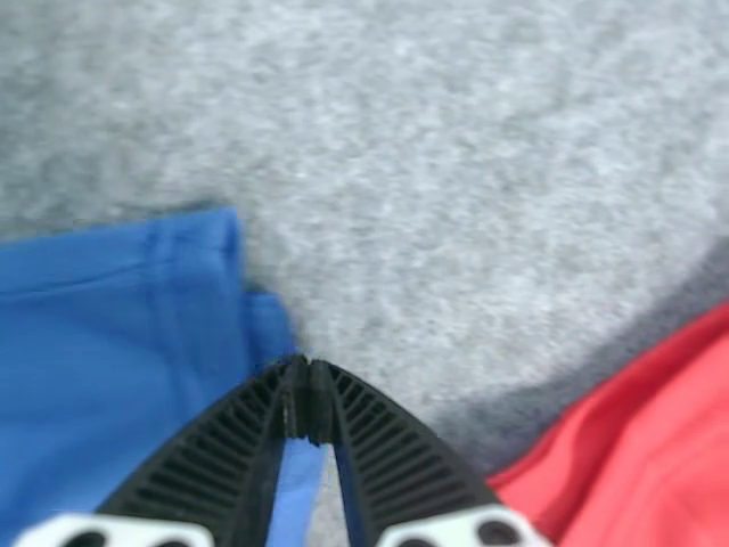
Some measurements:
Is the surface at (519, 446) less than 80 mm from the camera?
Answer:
nope
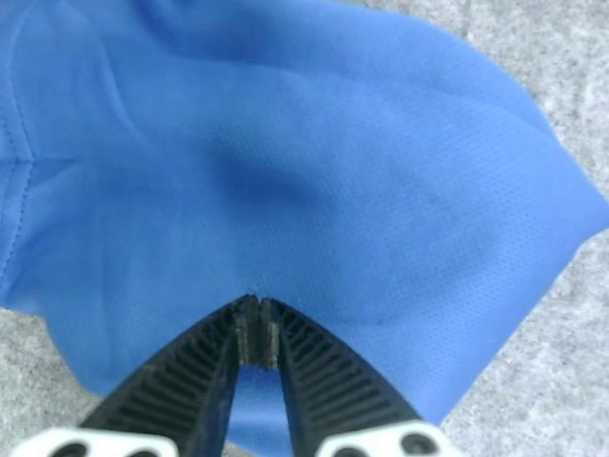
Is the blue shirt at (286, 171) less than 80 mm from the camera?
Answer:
nope
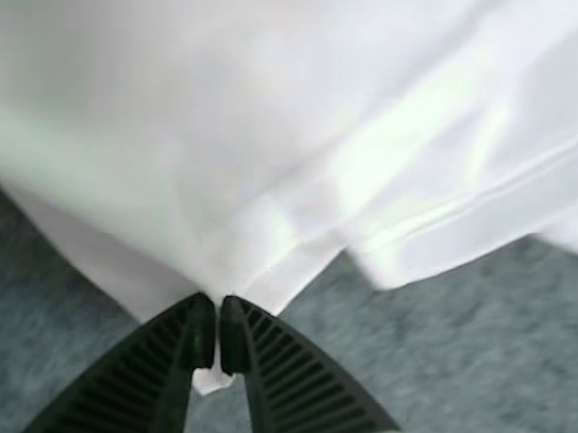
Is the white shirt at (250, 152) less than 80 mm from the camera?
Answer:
nope
